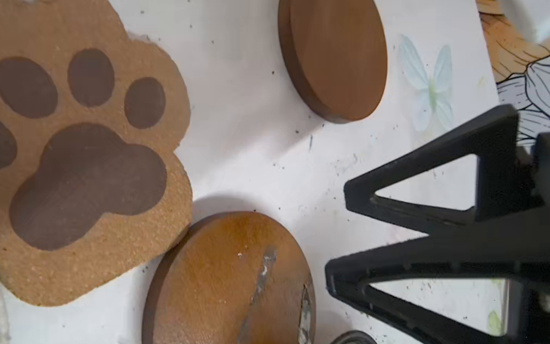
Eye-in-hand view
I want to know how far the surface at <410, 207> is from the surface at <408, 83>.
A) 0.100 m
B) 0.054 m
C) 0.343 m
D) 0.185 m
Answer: D)
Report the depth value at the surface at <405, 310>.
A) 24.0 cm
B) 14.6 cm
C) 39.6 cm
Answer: B)
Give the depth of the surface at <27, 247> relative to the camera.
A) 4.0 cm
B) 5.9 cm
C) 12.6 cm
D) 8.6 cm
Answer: C)
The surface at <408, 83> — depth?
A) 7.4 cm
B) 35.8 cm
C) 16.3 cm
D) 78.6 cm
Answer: B)
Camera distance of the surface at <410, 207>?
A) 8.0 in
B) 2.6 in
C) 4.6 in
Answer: A)
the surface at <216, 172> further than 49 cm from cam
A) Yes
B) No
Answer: B)
